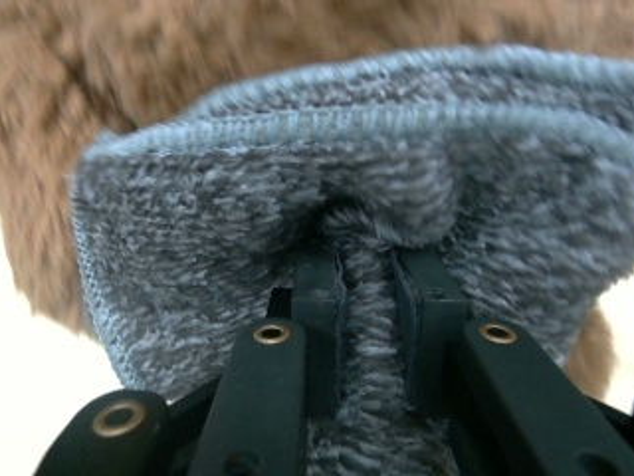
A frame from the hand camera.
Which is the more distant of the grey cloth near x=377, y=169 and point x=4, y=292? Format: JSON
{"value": "point x=4, y=292"}
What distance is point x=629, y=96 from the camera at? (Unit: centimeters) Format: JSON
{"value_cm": 8.0}
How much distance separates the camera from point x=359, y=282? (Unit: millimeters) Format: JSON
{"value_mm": 90}
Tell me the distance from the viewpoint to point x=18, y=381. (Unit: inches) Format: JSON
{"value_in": 5.9}
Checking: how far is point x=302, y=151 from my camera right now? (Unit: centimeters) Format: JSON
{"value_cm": 7.8}
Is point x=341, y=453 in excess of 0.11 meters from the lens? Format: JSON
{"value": false}
